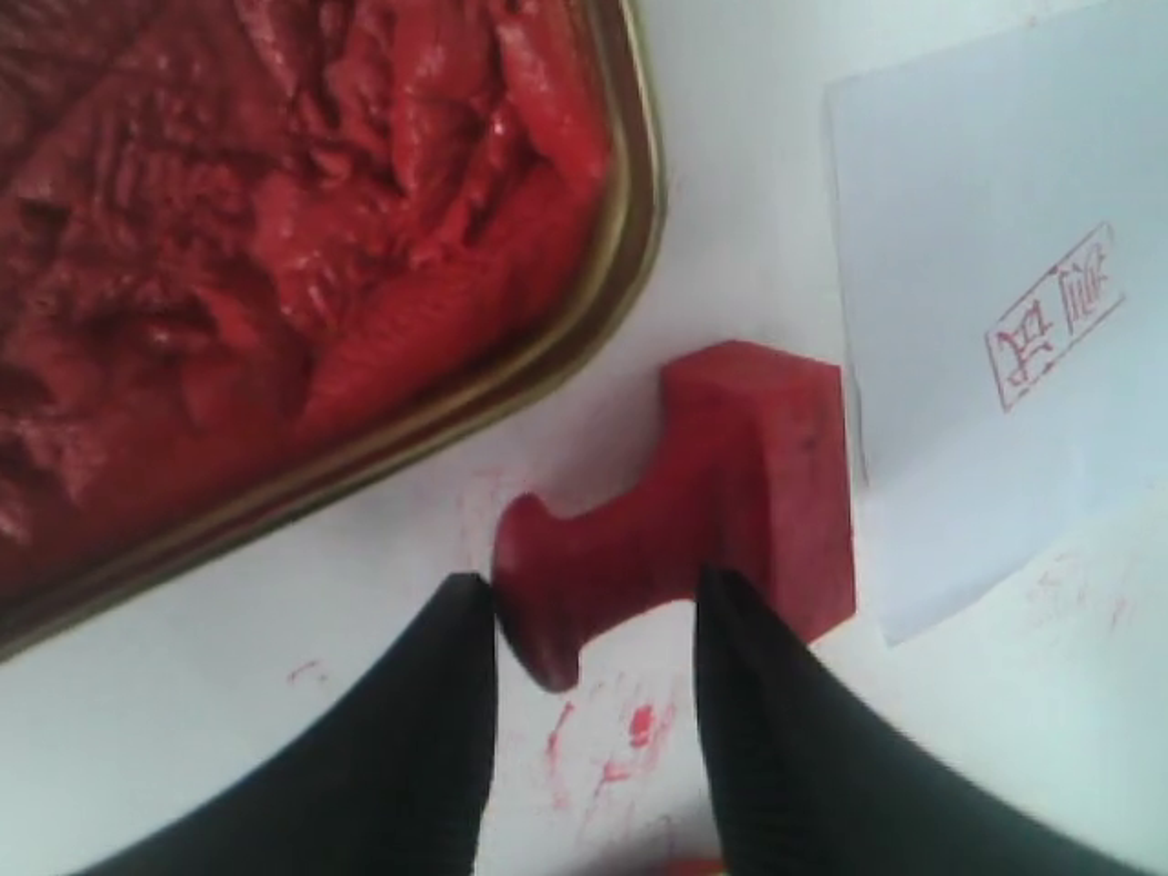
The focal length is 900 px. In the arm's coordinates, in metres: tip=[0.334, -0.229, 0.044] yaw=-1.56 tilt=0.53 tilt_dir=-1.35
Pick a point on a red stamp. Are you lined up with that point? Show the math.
Red stamp: at (749, 475)
Going straight down, the gripper lands at: (586, 630)
Gap right in the picture: about 0.021 m
Gap up in the picture: about 0.020 m
Picture right, in the arm's axes = (cos(yaw), sin(yaw)) = (cos(-1.56), sin(-1.56)) = (0.011, -1.000)
Picture up, in the arm's axes = (-sin(yaw), cos(yaw)) = (1.000, 0.011)
Move = gap right * picture right + gap up * picture up = 0.021 * (0.011, -1.000) + 0.020 * (1.000, 0.011) = (0.020, -0.021) m
New position = tip + move = (0.334, -0.229) + (0.020, -0.021) = (0.354, -0.250) m
Length of the move = sqrt(0.020^2 + (-0.021)^2) = 0.029 m
Lined up (within 0.02 m)? 0.029 >= 0.02, so no
